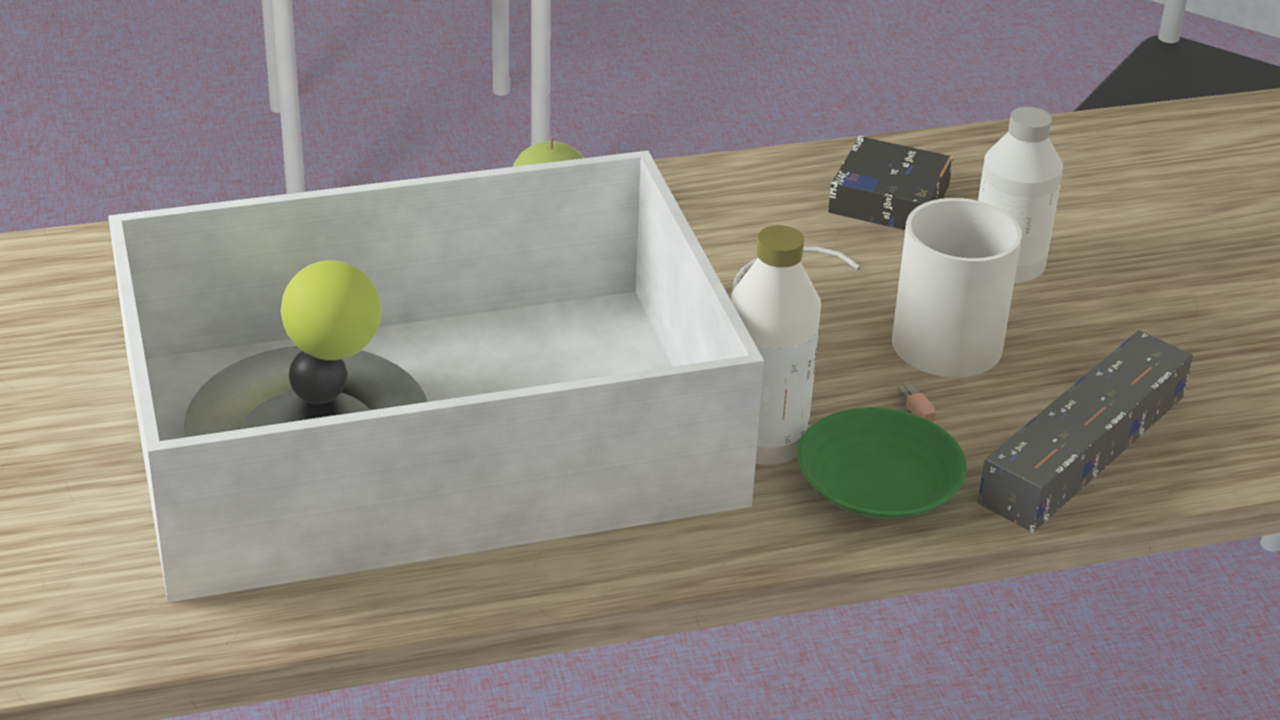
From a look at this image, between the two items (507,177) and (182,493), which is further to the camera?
(507,177)

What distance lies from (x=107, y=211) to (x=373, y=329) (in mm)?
2044

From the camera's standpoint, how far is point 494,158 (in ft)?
11.570

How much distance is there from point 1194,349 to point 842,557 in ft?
1.198

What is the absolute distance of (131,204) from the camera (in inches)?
133.04

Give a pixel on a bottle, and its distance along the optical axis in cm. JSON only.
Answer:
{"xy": [781, 339], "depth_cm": 139.0}

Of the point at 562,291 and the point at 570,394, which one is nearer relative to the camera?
the point at 570,394

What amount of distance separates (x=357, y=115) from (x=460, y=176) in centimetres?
216.3

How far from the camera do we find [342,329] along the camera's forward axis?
1.416 m

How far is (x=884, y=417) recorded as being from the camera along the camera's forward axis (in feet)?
4.812

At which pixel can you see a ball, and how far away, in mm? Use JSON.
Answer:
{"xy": [331, 310], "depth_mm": 1412}

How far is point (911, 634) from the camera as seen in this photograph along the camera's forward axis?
2655 millimetres

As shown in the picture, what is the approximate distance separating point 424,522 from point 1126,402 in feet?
1.586

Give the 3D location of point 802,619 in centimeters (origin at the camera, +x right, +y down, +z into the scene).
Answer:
(20.2, 32.2, 267.0)

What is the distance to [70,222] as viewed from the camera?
3.332 m

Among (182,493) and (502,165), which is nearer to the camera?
(182,493)

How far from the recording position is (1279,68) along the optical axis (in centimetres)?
289.9

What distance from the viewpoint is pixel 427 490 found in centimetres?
133.0

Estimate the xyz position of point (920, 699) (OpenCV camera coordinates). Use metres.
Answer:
(0.335, 0.405, 2.566)
